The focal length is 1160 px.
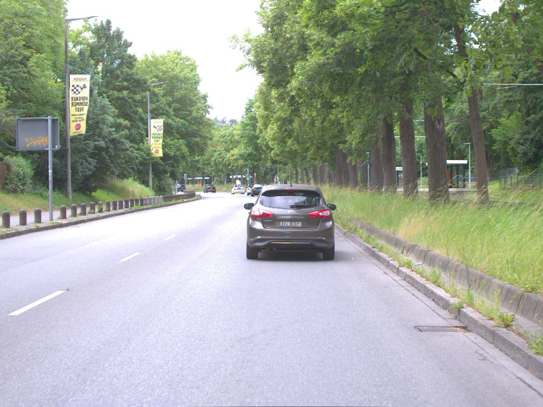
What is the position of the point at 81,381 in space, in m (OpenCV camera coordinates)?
(-1.45, 1.35, 8.94)

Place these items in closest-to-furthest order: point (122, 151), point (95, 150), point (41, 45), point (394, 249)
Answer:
point (394, 249)
point (41, 45)
point (95, 150)
point (122, 151)

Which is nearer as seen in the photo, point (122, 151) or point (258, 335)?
point (258, 335)

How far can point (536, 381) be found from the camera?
9.06 m

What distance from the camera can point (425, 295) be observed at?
634 inches

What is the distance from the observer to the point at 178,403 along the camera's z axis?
26.4 ft

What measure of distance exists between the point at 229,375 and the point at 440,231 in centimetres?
1529

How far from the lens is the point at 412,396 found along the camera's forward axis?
837 centimetres

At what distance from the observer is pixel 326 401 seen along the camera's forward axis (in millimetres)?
8151

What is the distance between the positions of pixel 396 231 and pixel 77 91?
159ft

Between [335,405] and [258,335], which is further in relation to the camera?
[258,335]

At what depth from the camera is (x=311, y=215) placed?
875 inches

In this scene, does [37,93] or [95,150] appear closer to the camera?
[37,93]

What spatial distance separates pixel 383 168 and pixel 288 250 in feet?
112

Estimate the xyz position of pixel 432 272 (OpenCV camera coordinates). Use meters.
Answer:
(2.45, 1.04, 17.63)

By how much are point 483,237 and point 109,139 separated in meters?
57.3

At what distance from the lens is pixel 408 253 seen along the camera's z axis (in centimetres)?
2129

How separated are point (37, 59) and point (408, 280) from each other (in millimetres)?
47663

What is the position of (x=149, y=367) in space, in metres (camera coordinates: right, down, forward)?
(-1.01, 1.36, 9.70)

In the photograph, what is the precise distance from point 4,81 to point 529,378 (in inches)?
2185

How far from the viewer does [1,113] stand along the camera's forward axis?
52.4 metres

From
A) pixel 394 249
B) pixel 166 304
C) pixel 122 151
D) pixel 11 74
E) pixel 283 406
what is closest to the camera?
pixel 283 406

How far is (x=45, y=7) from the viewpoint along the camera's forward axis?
68.3 metres
